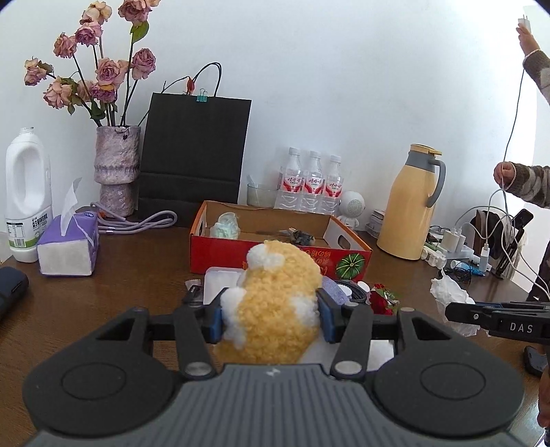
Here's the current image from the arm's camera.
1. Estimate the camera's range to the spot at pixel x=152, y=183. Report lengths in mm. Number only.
566
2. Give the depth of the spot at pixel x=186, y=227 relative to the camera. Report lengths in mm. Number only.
612
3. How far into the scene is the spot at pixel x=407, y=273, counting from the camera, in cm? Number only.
55.2
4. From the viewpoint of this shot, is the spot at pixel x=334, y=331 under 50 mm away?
No.
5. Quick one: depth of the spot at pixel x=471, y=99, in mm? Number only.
728
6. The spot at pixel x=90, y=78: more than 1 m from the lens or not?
No.
